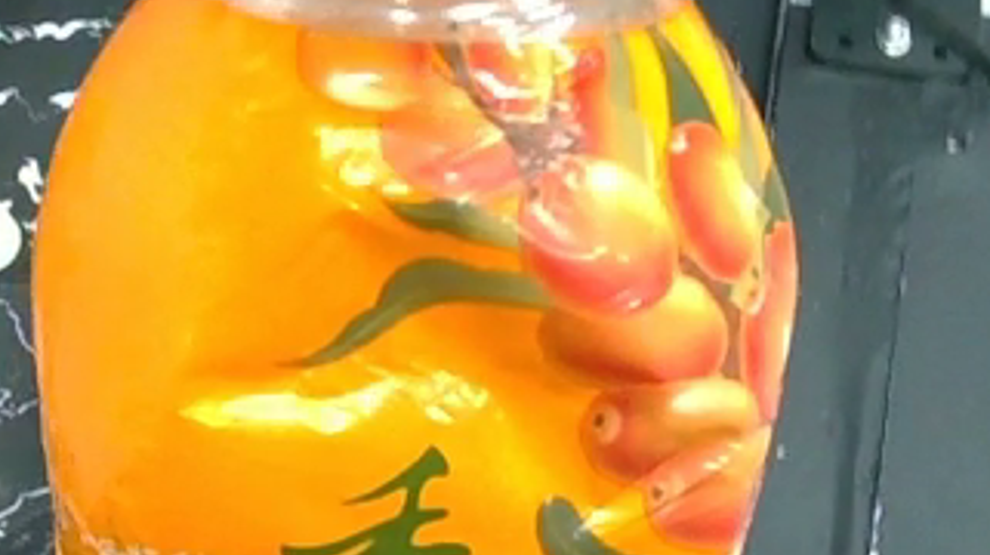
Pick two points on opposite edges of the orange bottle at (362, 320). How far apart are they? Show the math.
Physical span ≈ 5.8 cm
Edge pixels: (35, 320), (791, 320)
Apparent span = 791 − 35 = 756 px
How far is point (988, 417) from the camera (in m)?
0.48
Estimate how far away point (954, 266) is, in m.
0.50
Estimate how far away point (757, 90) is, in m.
0.54
